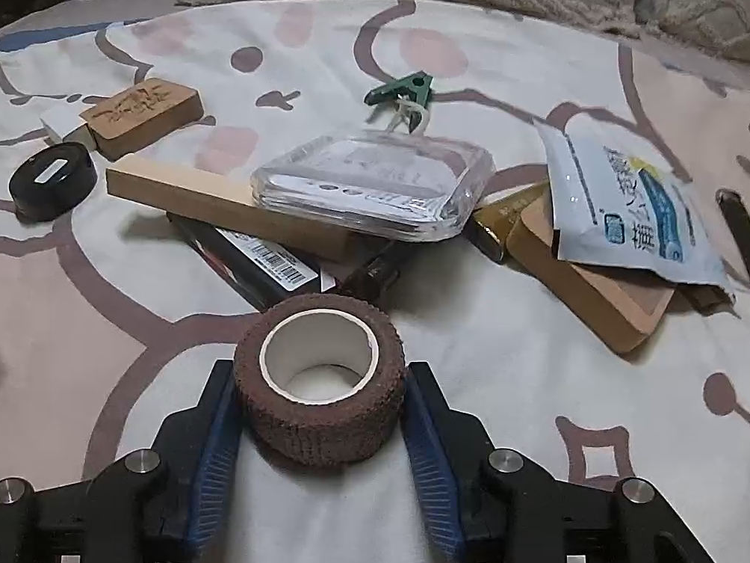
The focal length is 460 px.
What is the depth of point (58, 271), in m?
0.168
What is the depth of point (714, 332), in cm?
12.4
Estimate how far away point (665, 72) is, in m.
0.250
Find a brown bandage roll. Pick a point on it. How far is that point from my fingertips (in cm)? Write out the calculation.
Where the fingertips would meet: at (326, 384), depth ≈ 12.9 cm
Brown bandage roll: at (320, 415), depth ≈ 9.6 cm
Forward = object depth − fingertip depth = 9.6 − 12.9 = -3.3 cm
Right of the fingertips ≈ -0.2 cm
Down from the fingertips ≈ -0.2 cm
Total distance = √(forward² + right² + down²) = √((-3.3)² + (-0.2)² + (-0.2)²) = 3.3 cm
